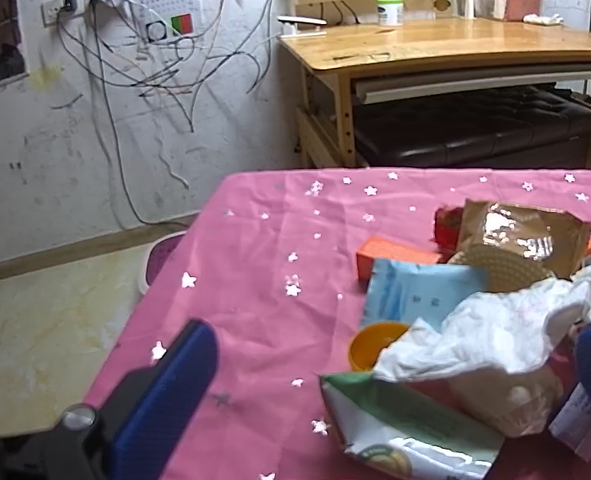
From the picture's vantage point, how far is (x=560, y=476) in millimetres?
155

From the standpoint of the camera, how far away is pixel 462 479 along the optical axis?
15.6 cm

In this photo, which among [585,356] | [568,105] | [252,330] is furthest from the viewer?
[568,105]

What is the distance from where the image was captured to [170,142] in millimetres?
1618

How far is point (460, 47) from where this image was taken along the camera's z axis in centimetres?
99.4

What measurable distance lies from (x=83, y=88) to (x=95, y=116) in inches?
4.89

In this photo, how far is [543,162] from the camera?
1.236 meters

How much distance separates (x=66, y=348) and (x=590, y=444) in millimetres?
1587

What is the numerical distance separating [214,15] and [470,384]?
153.8 cm

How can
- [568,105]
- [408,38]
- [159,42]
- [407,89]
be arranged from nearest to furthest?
[407,89] → [408,38] → [568,105] → [159,42]

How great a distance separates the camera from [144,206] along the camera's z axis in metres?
1.743

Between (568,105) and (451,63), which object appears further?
(568,105)

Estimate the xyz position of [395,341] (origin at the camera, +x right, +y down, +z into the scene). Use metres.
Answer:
(0.050, 0.053, 0.215)

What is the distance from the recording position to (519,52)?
3.125 feet

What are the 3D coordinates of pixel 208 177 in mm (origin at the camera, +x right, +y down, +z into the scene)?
(-354, -246, 1725)

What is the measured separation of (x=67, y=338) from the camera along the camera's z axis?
141.7 cm

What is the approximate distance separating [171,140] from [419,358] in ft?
5.205

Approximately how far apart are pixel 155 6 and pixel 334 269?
1.428 meters

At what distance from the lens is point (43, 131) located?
1.490 metres

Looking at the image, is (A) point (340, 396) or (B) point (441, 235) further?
(B) point (441, 235)

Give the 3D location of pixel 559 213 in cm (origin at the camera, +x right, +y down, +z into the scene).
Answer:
(15.5, -1.4, 22.4)

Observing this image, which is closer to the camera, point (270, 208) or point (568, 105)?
point (270, 208)

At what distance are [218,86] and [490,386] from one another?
1.547 meters
